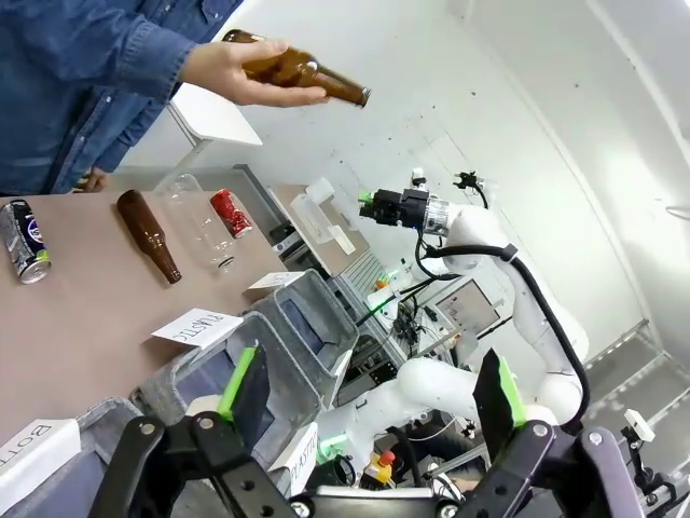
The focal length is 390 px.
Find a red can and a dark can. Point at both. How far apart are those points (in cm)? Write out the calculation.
Red can: pixel (232, 212), depth ≈ 97.8 cm
Dark can: pixel (22, 243), depth ≈ 39.0 cm
Difference across the image ≈ 17.3 cm
Depth difference = 97.8 - 39.0 = 58.8 cm
Straight-line distance = √(difference across the image² + depth difference²) = √(17.3² + 58.8²) = 61.3 cm
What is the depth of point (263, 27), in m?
2.08
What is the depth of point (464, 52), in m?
2.90
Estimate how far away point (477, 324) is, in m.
2.58
